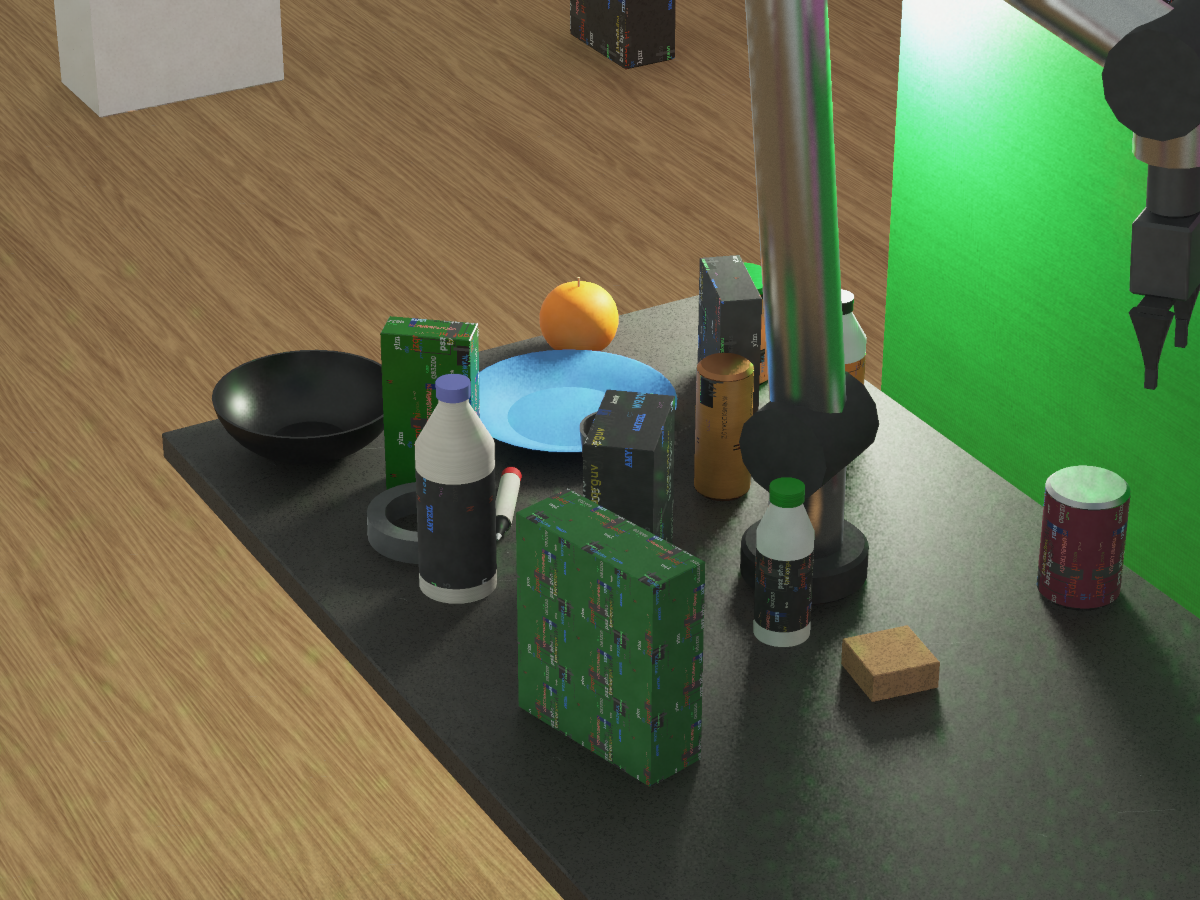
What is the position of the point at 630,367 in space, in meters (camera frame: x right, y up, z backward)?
(0.031, 0.083, -2.914)

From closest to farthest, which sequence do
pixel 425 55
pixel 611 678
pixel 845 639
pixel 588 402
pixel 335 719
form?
pixel 611 678 → pixel 845 639 → pixel 588 402 → pixel 335 719 → pixel 425 55

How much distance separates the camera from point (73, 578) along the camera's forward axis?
4.08 m

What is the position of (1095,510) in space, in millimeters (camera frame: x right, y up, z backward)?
(428, -52, -2498)

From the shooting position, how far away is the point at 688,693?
2309 millimetres

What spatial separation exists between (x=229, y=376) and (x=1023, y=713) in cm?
87.4

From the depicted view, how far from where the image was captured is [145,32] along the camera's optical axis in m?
5.50

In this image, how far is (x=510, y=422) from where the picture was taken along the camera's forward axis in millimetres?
2844

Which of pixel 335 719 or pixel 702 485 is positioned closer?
pixel 702 485

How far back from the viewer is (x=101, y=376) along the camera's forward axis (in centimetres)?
460.9

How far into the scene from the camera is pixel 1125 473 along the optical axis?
2.94 meters

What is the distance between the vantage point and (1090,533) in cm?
250.9

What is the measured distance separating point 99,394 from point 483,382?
5.910ft

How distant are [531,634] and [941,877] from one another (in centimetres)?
39.4

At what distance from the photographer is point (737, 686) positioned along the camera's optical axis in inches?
96.36

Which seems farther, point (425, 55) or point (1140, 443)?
point (425, 55)

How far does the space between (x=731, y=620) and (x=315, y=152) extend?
3010 millimetres

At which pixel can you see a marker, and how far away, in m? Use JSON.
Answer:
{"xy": [506, 500], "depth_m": 2.682}

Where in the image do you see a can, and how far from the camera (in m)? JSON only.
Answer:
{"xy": [722, 425], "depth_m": 2.675}
